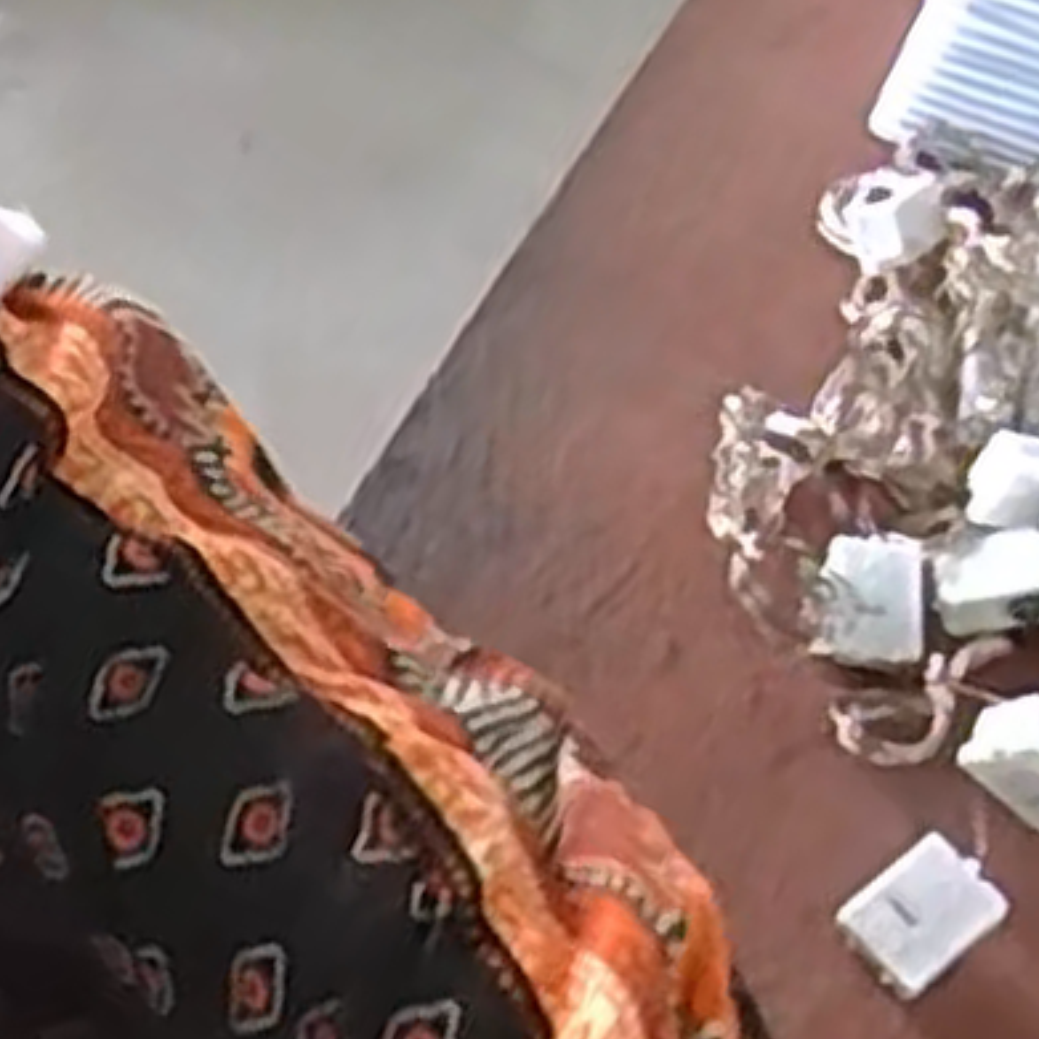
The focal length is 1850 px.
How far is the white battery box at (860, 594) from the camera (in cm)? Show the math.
Endpoints: (875, 533), (875, 671)
Actual size: about 3.0 cm
Size in the image = 671 - 533 = 138 px
Distance = focal length * actual size / size in the image = 1850 * 3.0 / 138 = 40.2 cm
